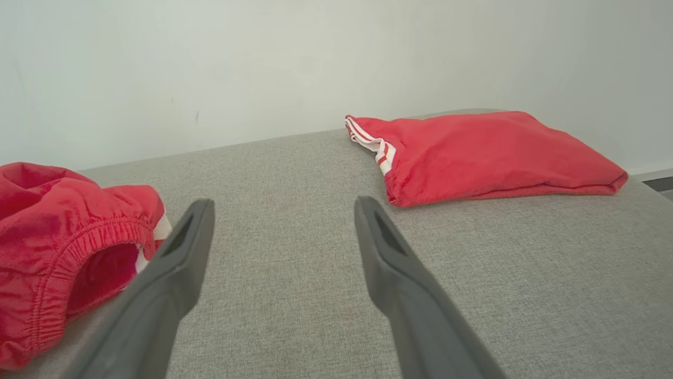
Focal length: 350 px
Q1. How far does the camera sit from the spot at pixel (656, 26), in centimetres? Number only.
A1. 65.6

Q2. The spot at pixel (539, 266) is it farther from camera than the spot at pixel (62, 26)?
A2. No

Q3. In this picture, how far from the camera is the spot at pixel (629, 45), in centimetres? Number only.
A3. 66.7

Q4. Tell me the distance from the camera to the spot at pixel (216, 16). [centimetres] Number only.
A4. 53.7

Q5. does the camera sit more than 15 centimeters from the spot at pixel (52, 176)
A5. Yes

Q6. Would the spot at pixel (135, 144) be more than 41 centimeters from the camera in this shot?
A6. Yes

